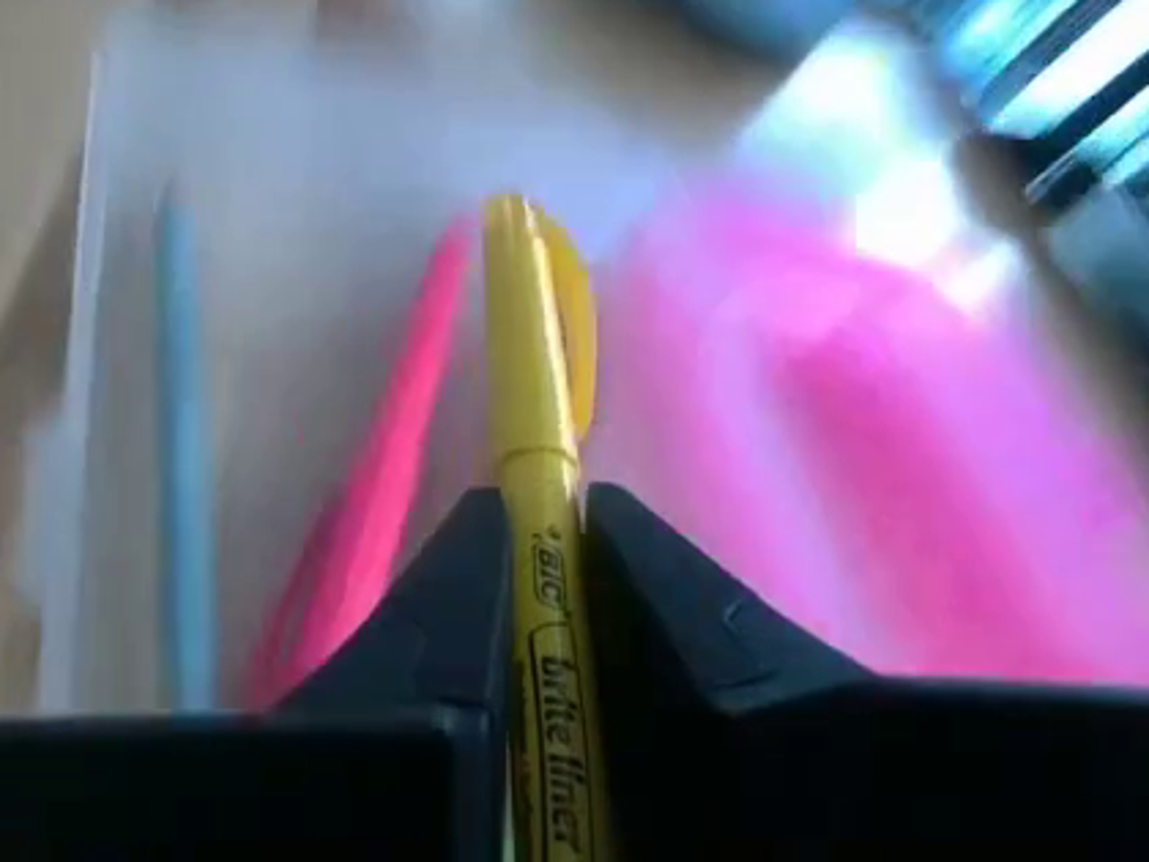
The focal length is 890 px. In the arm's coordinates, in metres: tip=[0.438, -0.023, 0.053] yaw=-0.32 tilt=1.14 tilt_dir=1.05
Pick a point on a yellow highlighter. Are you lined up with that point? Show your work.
Yellow highlighter: pixel (534, 329)
Going straight down, the gripper lands at: (530, 524)
Gap right in the image ≈ -0.003 m
Gap up in the image ≈ 0.024 m
Image right, in the arm's axes = (cos(yaw), sin(yaw)) = (cos(-0.32), sin(-0.32)) = (0.949, -0.315)
Image up, in the arm's axes = (-sin(yaw), cos(yaw)) = (0.315, 0.949)
Move = gap right * image right + gap up * image up = -0.003 * (0.949, -0.315) + 0.024 * (0.315, 0.949) = (0.005, 0.024) m
New position = tip + move = (0.438, -0.023) + (0.005, 0.024) = (0.443, 0.001) m
Length of the move = sqrt(0.005^2 + 0.024^2) = 0.025 m
Lined up (within 0.02 m)? 0.025 >= 0.02, so no
